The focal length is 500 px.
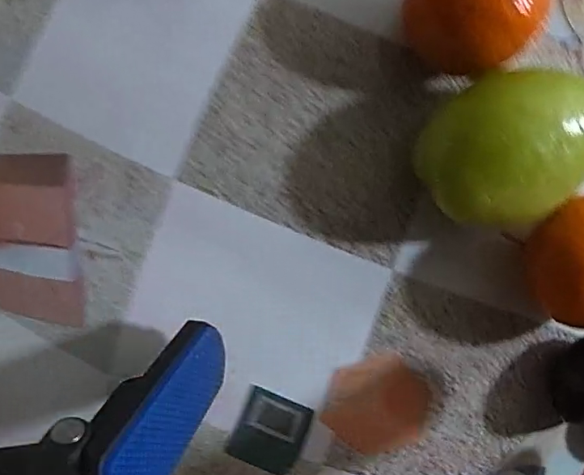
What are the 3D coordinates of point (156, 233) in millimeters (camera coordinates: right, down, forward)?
(-41, 0, 147)

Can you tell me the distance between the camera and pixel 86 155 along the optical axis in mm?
147

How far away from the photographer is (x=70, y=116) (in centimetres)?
14.7

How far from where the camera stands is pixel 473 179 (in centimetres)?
12.0

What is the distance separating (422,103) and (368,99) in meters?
0.02

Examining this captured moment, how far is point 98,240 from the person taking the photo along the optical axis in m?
0.15

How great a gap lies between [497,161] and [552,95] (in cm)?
2.4

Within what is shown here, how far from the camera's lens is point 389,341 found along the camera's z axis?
0.476 ft

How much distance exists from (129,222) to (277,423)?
7.4cm

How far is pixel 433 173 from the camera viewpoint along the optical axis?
5.04 inches

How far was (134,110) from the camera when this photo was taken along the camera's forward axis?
0.480ft

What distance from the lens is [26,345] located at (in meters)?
0.15

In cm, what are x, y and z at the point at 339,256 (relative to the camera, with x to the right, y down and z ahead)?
(1.4, 0.6, 14.5)

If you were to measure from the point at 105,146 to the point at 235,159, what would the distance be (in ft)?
0.14

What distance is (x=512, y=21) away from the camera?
0.11 m

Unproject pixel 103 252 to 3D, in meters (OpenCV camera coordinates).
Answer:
(-0.059, 0.006, 0.147)

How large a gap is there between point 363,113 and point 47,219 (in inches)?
4.19

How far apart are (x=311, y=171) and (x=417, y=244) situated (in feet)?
0.13
